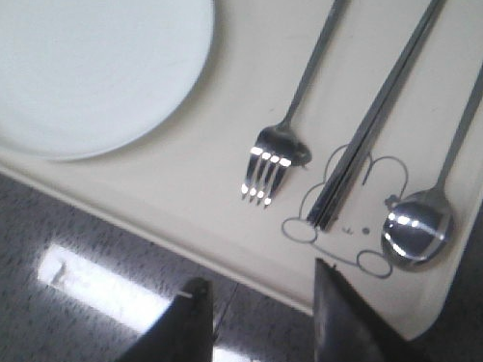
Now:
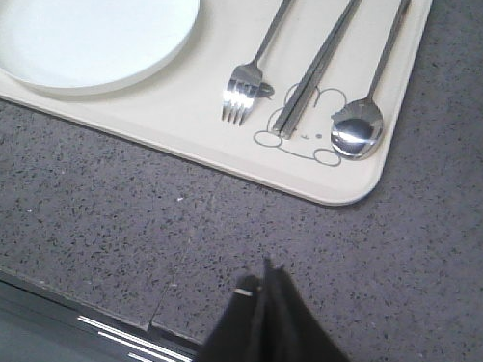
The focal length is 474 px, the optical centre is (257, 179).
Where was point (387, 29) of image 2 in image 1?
[477, 57]
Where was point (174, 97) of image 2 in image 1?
[185, 160]
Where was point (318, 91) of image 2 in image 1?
[371, 160]
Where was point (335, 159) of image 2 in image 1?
[384, 268]
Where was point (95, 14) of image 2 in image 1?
[86, 23]
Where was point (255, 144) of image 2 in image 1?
[284, 237]
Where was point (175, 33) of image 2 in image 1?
[188, 57]
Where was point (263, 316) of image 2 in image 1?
on the gripper
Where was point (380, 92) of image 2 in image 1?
[455, 165]
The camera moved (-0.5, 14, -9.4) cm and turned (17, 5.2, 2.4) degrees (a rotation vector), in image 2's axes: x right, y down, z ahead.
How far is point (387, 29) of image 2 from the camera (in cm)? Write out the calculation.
Match in image 1: (477, 57)
Lens distortion: small
Corrected for the turn = (477, 57) rotated by (-17, -5.2, -2.4) degrees = (418, 194)
Parallax in y = 194 - 29 = 165 px
Pixels from centre = 194 - 179 = 15 px
Depth = (focal length * move down - pixels from centre * move ahead) / parallax = (474 * 14 - 15 * (-9.4)) / 165 = (6636 - (-141)) / 165 = 6777 / 165 = 41.1 cm
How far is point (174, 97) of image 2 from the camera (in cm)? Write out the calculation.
Match in image 1: (185, 160)
Lens distortion: small
Corrected for the turn = (185, 160) rotated by (-17, -5.2, -2.4) degrees = (139, 309)
Parallax in y = 309 - 97 = 212 px
Pixels from centre = 309 - 179 = 130 px
Depth = (focal length * move down - pixels from centre * move ahead) / parallax = (474 * 14 - 130 * (-9.4)) / 212 = (6636 - (-1222)) / 212 = 7858 / 212 = 37.1 cm
